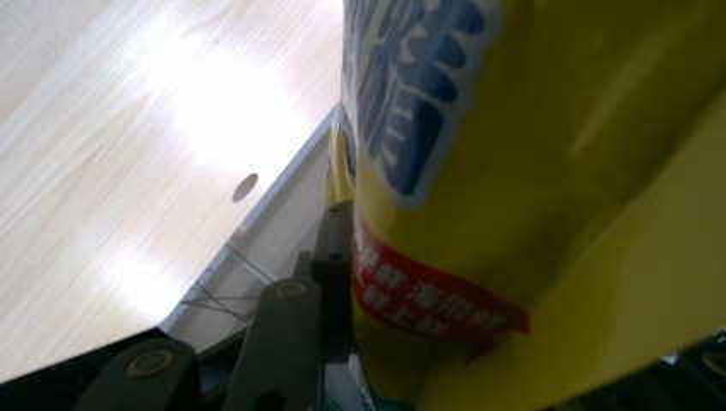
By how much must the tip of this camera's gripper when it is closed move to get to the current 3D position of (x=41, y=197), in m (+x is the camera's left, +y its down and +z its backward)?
(0.229, -0.012, -0.141)

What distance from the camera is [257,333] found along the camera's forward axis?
0.209 feet

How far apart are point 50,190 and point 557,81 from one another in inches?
12.51

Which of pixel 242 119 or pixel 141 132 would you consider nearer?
pixel 141 132

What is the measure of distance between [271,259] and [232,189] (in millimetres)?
1558

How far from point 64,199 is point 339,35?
0.337 meters

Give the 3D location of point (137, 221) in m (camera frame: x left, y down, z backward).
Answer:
(0.227, 0.017, -0.375)

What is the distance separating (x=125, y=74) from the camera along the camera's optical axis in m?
0.238

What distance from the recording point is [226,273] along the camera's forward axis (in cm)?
193.5

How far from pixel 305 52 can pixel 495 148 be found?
41.1 cm

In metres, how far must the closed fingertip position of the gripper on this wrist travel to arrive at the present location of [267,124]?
0.394

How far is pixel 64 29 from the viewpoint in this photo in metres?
0.188

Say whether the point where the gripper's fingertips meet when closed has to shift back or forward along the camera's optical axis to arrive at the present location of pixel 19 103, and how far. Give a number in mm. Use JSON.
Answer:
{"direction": "forward", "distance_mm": 84}

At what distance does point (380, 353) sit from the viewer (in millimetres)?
73

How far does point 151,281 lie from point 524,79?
581mm

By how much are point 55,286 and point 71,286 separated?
21 mm

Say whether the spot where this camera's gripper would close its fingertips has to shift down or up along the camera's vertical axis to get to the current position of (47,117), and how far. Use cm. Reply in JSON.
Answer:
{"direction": "up", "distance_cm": 5.8}

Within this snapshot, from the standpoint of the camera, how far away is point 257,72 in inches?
14.45

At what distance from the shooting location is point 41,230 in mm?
275

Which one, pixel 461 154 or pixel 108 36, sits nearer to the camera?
pixel 461 154

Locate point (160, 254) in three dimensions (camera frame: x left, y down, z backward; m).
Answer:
(0.260, 0.063, -0.476)

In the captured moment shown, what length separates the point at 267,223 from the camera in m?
1.919

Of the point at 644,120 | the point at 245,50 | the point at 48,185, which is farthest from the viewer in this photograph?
the point at 245,50

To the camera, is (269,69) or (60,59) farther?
(269,69)

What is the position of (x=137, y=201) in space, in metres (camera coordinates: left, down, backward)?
(0.213, -0.004, -0.351)

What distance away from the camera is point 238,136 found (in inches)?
16.83

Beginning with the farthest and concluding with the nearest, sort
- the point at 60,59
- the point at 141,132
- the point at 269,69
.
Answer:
the point at 269,69
the point at 141,132
the point at 60,59
